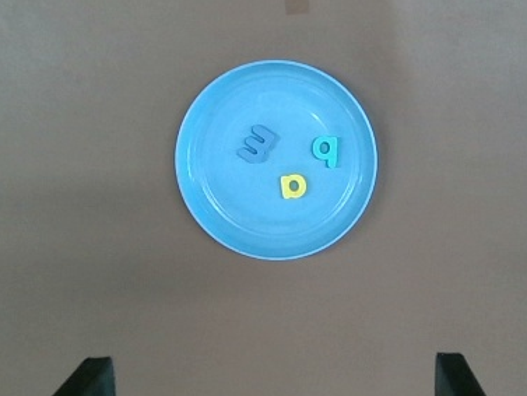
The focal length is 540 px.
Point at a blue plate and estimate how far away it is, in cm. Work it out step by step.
Position in the image: (274, 160)
Opposite edges: (175, 160), (376, 160)
Apparent size = 376 − 175 = 201 px
True size ≈ 19.9 cm
Depth = focal length × true size ÷ apparent size = 540 × 19.9 ÷ 201 = 53.5 cm
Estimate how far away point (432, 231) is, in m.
0.564
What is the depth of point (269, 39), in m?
0.541
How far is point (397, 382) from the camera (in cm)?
58.4
